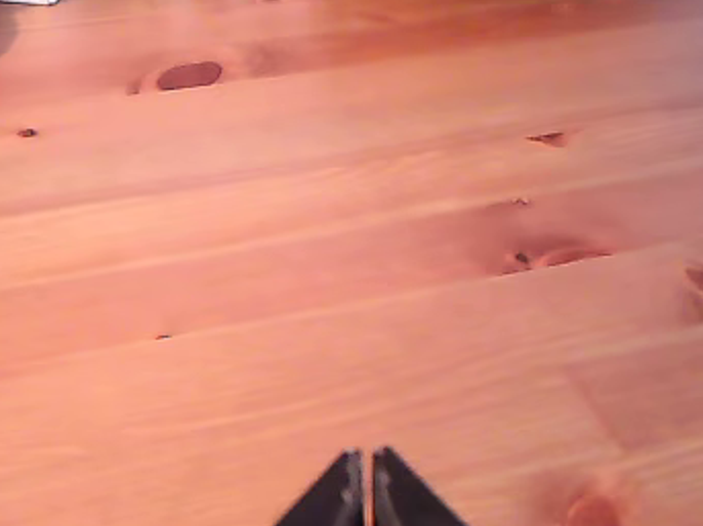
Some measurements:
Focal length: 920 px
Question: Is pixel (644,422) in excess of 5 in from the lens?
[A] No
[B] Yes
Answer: [B] Yes

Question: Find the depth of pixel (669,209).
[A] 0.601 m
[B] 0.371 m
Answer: [B] 0.371 m

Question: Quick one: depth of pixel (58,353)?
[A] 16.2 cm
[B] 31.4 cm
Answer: [B] 31.4 cm

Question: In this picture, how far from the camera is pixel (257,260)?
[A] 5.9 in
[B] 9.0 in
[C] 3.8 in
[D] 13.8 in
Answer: [D] 13.8 in

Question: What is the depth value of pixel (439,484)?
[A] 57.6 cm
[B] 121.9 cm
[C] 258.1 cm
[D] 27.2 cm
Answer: [D] 27.2 cm

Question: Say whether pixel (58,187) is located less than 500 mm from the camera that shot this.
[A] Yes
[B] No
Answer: [A] Yes

